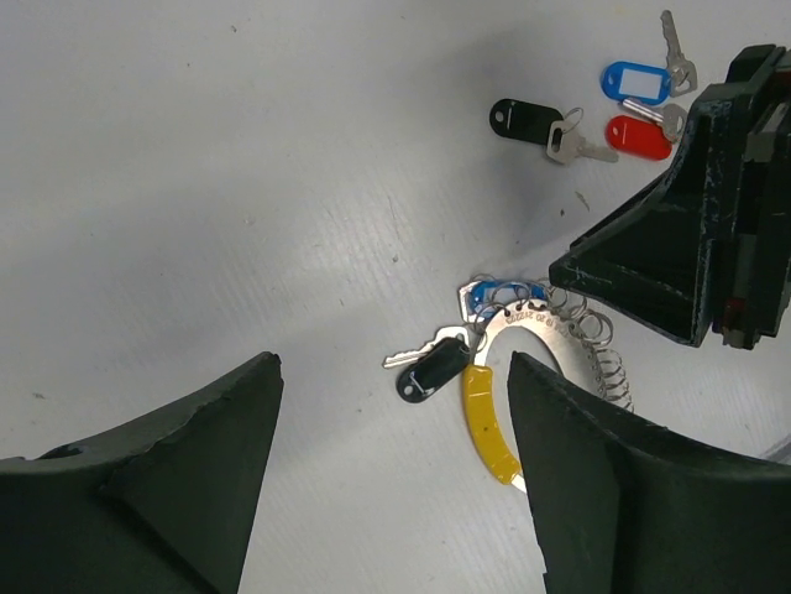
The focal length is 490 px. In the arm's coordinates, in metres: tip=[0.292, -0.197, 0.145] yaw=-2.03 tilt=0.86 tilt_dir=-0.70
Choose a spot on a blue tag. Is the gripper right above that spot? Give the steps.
Blue tag: pixel (624, 79)
Where the gripper would land: (339, 324)
Gap right in the image ≈ 0.177 m
Gap up in the image ≈ 0.150 m
Image right, in the arm's axes = (cos(yaw), sin(yaw)) = (cos(-2.03), sin(-2.03)) = (-0.443, -0.896)
Image up, in the arm's axes = (-sin(yaw), cos(yaw)) = (0.896, -0.443)
Move = gap right × image right + gap up × image up = 0.177 × (-0.443, -0.896) + 0.150 × (0.896, -0.443) = (0.056, -0.225) m
Goal = tip + move = (0.292, -0.197) + (0.056, -0.225) = (0.348, -0.422) m
Distance to move = √(0.056² + (-0.225)²) = 0.232 m
Lined up (within 0.02 m)? 0.232 ≥ 0.02, so no
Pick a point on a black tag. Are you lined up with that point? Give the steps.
Black tag: pixel (517, 120)
Where the gripper would land: (339, 324)
Gap right in the image ≈ 0.104 m
Gap up in the image ≈ 0.119 m
Image right, in the arm's axes = (cos(yaw), sin(yaw)) = (cos(-2.03), sin(-2.03)) = (-0.443, -0.896)
Image up, in the arm's axes = (-sin(yaw), cos(yaw)) = (0.896, -0.443)
Move = gap right × image right + gap up × image up = 0.104 × (-0.443, -0.896) + 0.119 × (0.896, -0.443) = (0.061, -0.146) m
Goal = tip + move = (0.292, -0.197) + (0.061, -0.146) = (0.353, -0.343) m
Distance to move = √(0.061² + (-0.146)²) = 0.158 m
Lined up (within 0.02 m)? 0.158 ≥ 0.02, so no
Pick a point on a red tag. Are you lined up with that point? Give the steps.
Red tag: pixel (635, 136)
Where the gripper would land: (339, 324)
Gap right in the image ≈ 0.187 m
Gap up in the image ≈ 0.117 m
Image right, in the arm's axes = (cos(yaw), sin(yaw)) = (cos(-2.03), sin(-2.03)) = (-0.443, -0.896)
Image up, in the arm's axes = (-sin(yaw), cos(yaw)) = (0.896, -0.443)
Move = gap right × image right + gap up × image up = 0.187 × (-0.443, -0.896) + 0.117 × (0.896, -0.443) = (0.022, -0.219) m
Goal = tip + move = (0.292, -0.197) + (0.022, -0.219) = (0.314, -0.416) m
Distance to move = √(0.022² + (-0.219)²) = 0.220 m
Lined up (within 0.02 m)? 0.220 ≥ 0.02, so no
